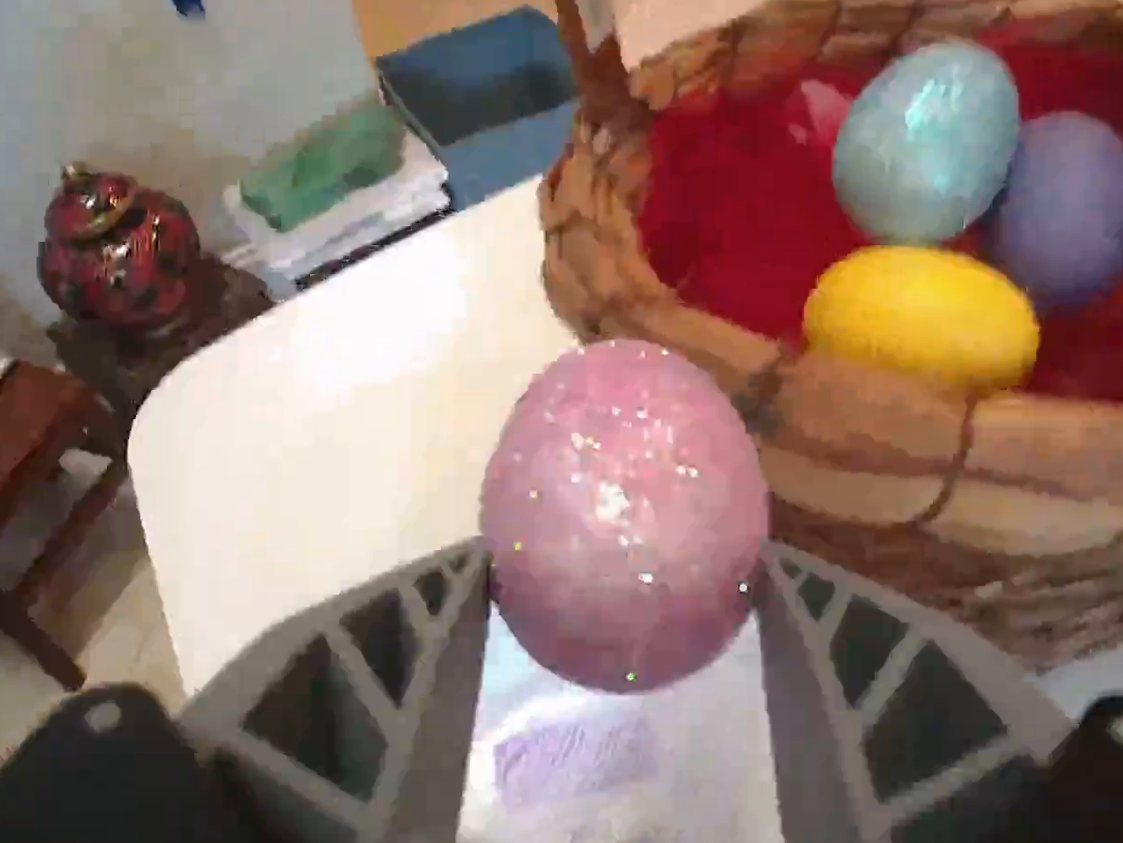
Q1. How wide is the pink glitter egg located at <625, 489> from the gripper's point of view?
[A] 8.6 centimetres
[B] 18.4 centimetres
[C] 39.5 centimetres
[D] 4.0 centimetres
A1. [D]

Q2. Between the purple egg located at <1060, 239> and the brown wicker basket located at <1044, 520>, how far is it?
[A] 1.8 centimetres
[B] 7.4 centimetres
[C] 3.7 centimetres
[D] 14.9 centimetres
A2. [B]

